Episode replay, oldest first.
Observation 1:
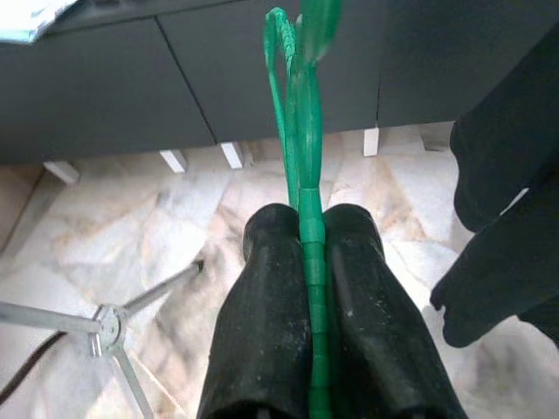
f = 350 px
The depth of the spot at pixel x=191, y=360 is 82.8 cm.
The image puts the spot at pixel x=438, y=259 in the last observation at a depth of 82.8 cm.
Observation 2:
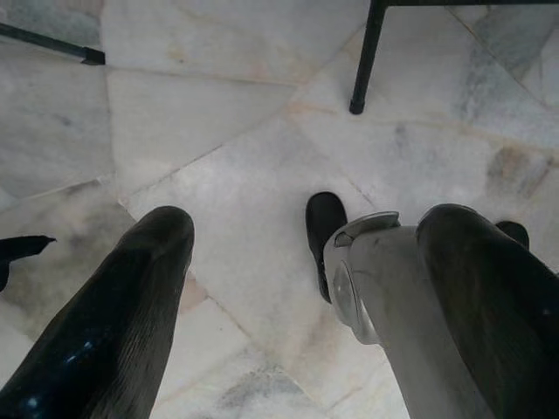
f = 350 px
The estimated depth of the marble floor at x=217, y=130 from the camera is 60.4 cm.
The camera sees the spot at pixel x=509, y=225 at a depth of 59.3 cm.
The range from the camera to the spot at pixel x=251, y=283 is 61.2 cm.
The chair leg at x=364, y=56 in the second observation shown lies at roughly 49.2 cm from the camera.
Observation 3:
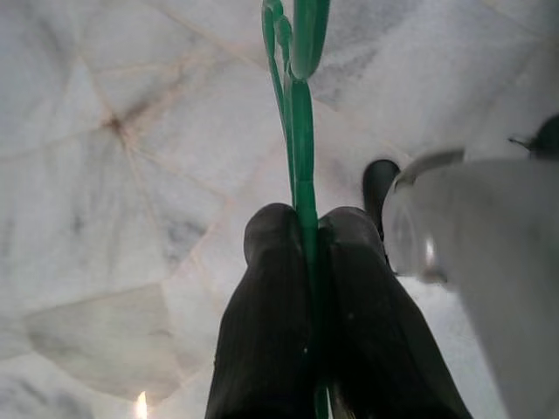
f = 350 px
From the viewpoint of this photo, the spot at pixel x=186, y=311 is 67.2 cm away.
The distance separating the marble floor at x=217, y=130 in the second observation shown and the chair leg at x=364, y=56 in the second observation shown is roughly 26.3 cm.
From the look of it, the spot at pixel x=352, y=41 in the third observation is 57.6 cm from the camera.
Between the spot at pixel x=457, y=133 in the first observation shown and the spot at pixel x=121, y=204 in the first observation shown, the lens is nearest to the spot at pixel x=457, y=133 in the first observation shown.
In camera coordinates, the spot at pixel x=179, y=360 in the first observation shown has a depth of 83.3 cm.
